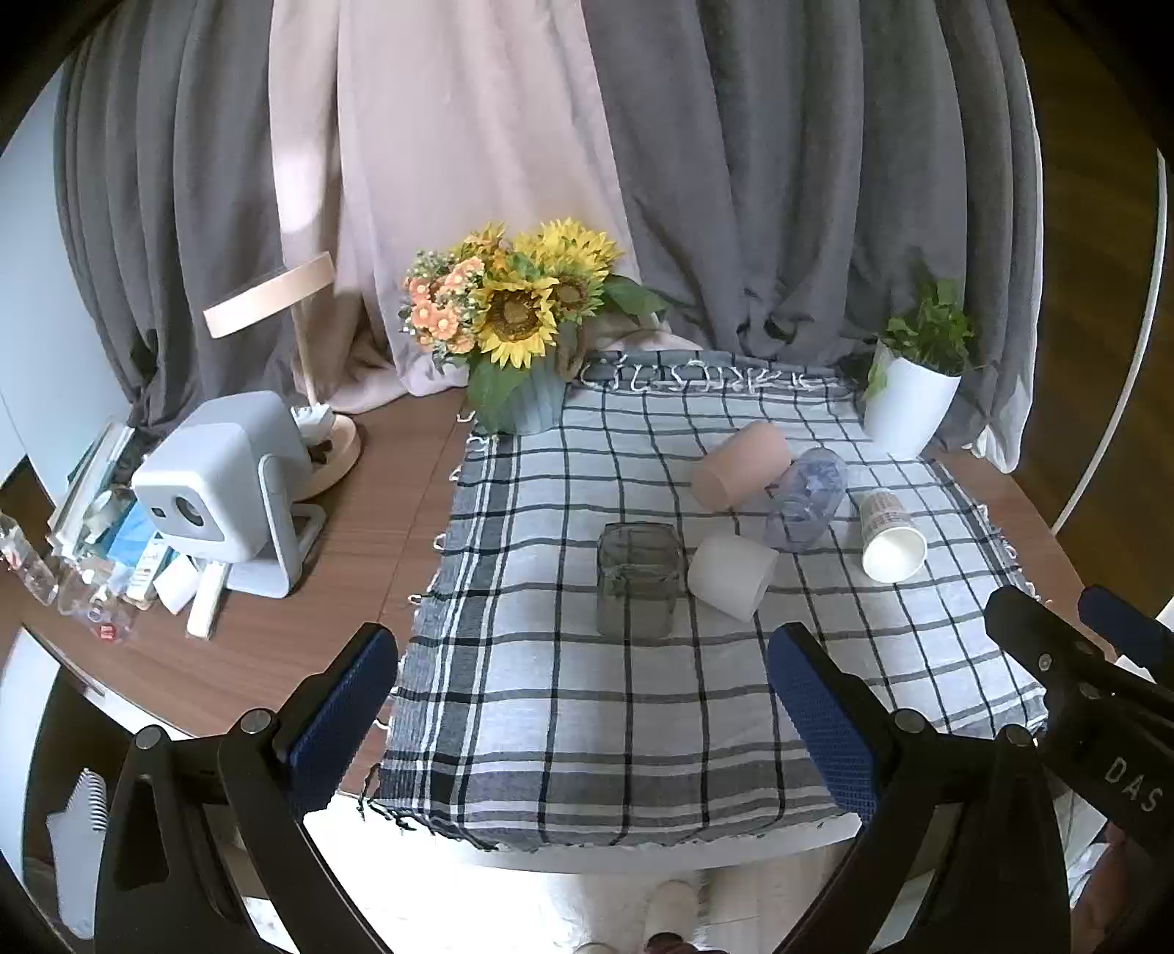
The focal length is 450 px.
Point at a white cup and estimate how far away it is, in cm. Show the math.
Position in the image: (732, 577)
Endpoints: (713, 607), (747, 539)
Apparent size = sqrt((747 - 713)^2 + (607 - 539)^2) = 76 px
Physical size: about 6.4 cm
Depth = focal length * physical size / apparent size = 450 * 6.4 / 76 = 37.9 cm
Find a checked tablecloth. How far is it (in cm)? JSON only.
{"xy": [661, 705], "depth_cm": 32.0}
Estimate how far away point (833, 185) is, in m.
0.415
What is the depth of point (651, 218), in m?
0.560
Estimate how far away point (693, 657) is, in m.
0.350
